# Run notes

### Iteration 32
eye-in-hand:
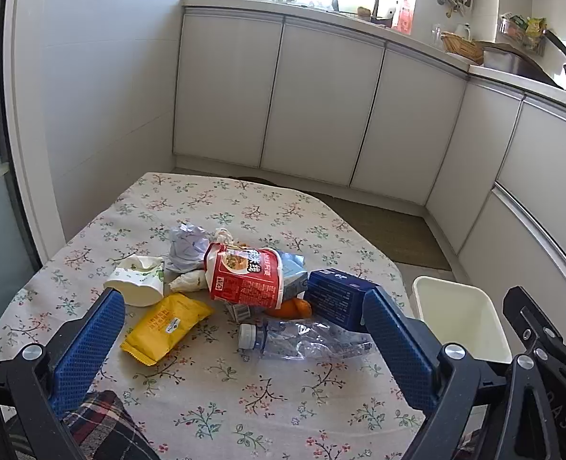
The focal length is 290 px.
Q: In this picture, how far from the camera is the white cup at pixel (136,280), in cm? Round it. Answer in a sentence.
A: From where the picture was taken, the white cup at pixel (136,280) is about 36 cm away.

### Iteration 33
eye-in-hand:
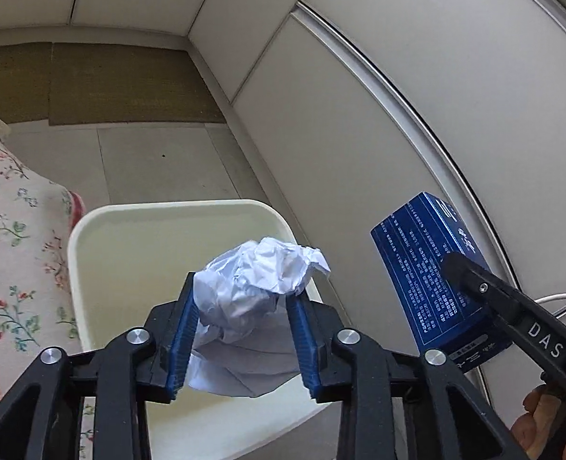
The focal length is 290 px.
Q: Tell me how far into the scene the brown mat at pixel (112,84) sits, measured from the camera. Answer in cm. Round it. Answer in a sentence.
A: The range from the camera to the brown mat at pixel (112,84) is 61 cm.
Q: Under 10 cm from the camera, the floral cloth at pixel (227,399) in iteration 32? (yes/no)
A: No.
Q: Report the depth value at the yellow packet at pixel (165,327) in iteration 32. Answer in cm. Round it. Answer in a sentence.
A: In camera coordinates, the yellow packet at pixel (165,327) in iteration 32 has a depth of 34 cm.

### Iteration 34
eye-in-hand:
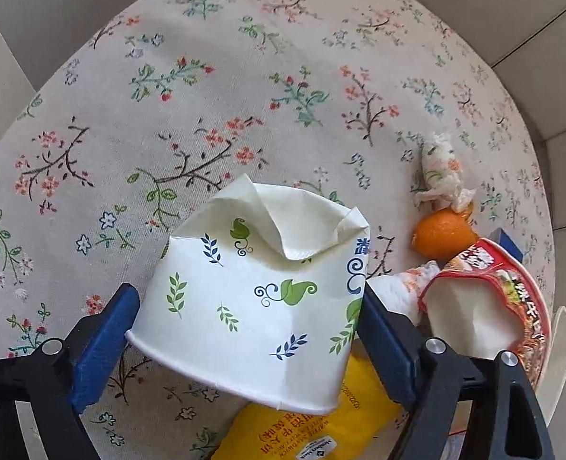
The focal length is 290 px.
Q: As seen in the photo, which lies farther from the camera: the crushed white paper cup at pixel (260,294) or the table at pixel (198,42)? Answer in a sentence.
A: As for the crushed white paper cup at pixel (260,294) and the table at pixel (198,42), the farther away is the table.
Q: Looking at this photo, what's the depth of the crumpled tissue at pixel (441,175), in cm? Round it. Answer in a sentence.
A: The depth of the crumpled tissue at pixel (441,175) is 18 cm.
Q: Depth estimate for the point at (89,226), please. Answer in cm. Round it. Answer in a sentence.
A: In this image, the depth of the point at (89,226) is roughly 13 cm.

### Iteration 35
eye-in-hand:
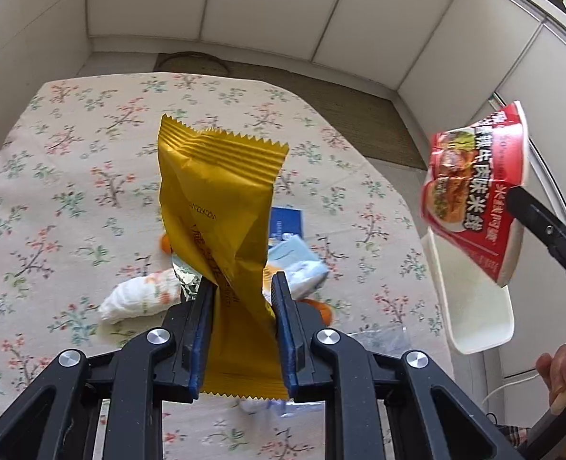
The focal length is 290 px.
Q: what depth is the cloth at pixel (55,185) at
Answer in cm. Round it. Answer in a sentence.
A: The cloth at pixel (55,185) appears at a camera distance of 25 cm.
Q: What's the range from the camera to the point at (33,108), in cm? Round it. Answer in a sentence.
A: Seen from the camera, the point at (33,108) lies at a depth of 29 cm.

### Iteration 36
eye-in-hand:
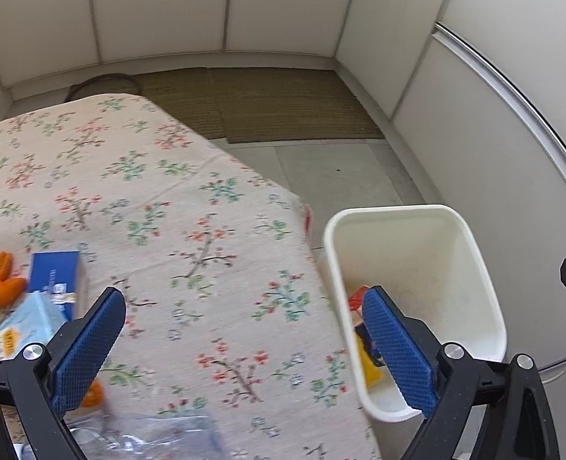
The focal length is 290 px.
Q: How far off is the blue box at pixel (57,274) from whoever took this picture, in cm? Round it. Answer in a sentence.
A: In this image, the depth of the blue box at pixel (57,274) is roughly 19 cm.

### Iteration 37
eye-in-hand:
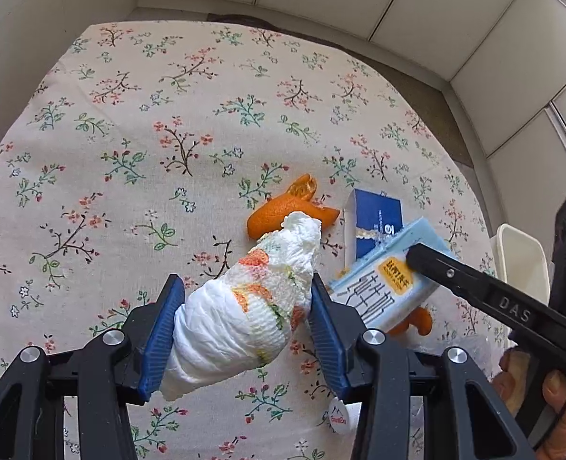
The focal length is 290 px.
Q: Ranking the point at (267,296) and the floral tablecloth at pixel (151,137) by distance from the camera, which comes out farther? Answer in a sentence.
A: Between the point at (267,296) and the floral tablecloth at pixel (151,137), the more distant from the lens is the floral tablecloth at pixel (151,137).
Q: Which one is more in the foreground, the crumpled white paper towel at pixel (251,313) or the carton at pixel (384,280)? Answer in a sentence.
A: In this photo, of the crumpled white paper towel at pixel (251,313) and the carton at pixel (384,280), the one closer to the camera is the crumpled white paper towel.
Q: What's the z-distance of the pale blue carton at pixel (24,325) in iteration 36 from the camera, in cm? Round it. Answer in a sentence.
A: Relative to the camera, the pale blue carton at pixel (24,325) in iteration 36 sits at a depth of 14 cm.
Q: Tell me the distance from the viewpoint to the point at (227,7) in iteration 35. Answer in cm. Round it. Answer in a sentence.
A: The point at (227,7) in iteration 35 appears at a camera distance of 70 cm.
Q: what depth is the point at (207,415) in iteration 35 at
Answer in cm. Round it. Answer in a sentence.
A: The scene depth at the point at (207,415) in iteration 35 is 22 cm.
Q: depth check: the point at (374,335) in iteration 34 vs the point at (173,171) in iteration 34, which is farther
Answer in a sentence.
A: Seen from the camera, of the point at (374,335) in iteration 34 and the point at (173,171) in iteration 34 the further one is the point at (173,171) in iteration 34.
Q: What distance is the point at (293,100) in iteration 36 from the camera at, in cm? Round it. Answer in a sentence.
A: The camera sees the point at (293,100) in iteration 36 at a depth of 85 cm.
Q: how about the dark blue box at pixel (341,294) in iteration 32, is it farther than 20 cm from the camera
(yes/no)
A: Yes.
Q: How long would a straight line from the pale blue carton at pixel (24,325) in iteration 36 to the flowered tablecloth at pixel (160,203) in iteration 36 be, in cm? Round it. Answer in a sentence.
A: The pale blue carton at pixel (24,325) in iteration 36 and the flowered tablecloth at pixel (160,203) in iteration 36 are 18 cm apart.
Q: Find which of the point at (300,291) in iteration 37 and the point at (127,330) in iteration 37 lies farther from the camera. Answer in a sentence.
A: Given the point at (300,291) in iteration 37 and the point at (127,330) in iteration 37, the farther one from the lens is the point at (300,291) in iteration 37.
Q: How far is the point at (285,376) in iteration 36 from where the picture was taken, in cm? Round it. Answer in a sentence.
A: Along the camera's viewing axis, the point at (285,376) in iteration 36 is 22 cm out.
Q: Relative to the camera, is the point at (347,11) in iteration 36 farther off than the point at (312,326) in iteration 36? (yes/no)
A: Yes.
